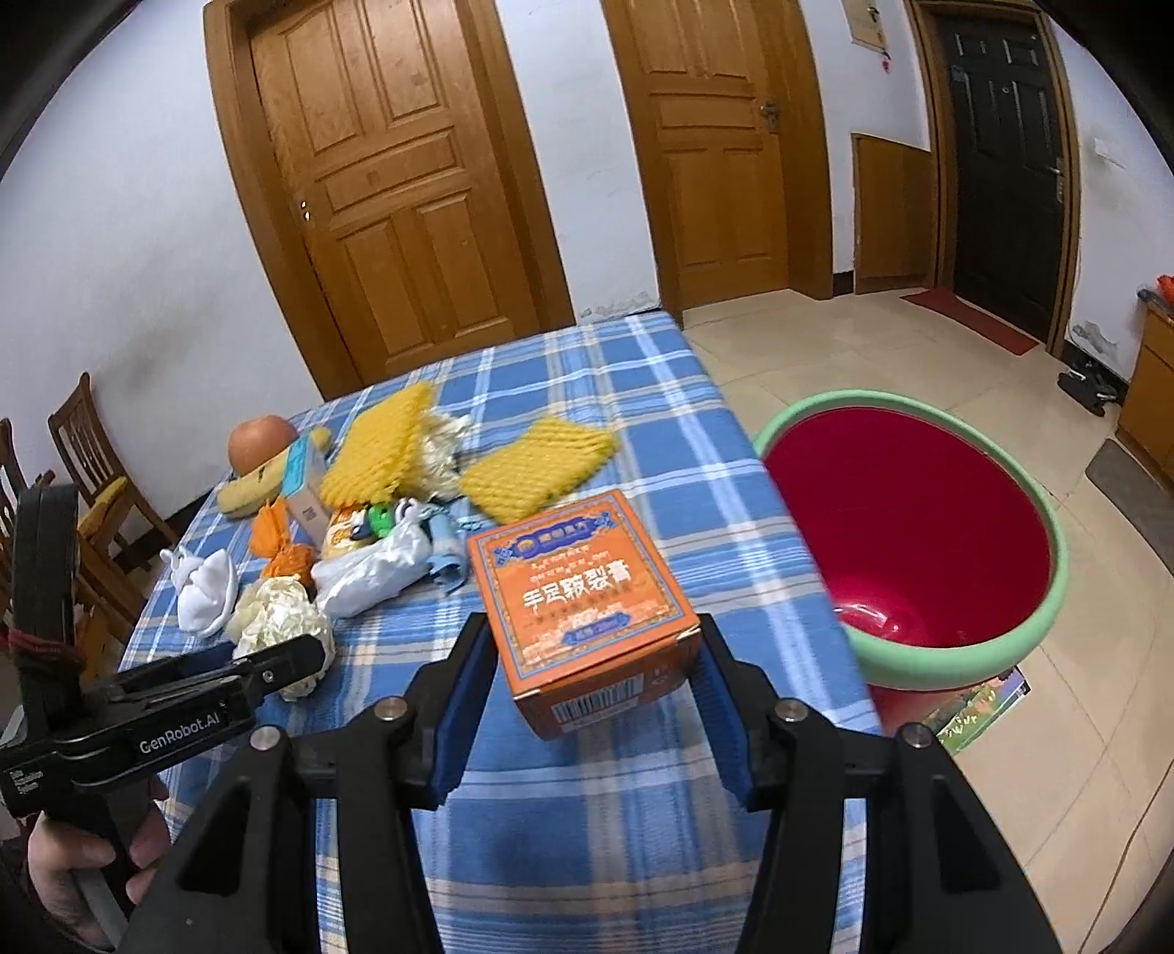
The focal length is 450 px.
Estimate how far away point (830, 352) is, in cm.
145.6
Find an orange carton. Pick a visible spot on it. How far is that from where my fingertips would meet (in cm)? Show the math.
Where the fingertips would meet: pixel (591, 634), depth ≈ 12.9 cm
Orange carton: pixel (593, 624), depth ≈ 9.6 cm
Forward = object depth - fingertip depth = 9.6 - 12.9 = -3.3 cm
Right of the fingertips ≈ 0.0 cm
Down from the fingertips ≈ -1.2 cm
Distance = √(forward² + right² + down²) = √((-3.3)² + 0.0² + (-1.2)²) = 3.5 cm
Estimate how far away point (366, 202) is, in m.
1.241
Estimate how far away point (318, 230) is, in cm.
123.7
